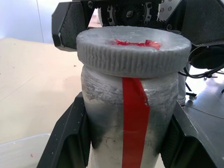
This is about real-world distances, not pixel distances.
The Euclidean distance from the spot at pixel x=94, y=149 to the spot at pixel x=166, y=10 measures 123mm.
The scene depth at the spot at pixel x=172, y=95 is 59mm.
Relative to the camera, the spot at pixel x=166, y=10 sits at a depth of 117mm.
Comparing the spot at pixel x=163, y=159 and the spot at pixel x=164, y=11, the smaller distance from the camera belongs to the spot at pixel x=163, y=159.
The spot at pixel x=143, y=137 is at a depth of 60mm.
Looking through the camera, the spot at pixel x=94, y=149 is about 77mm away.
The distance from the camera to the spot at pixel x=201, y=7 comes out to 77mm.
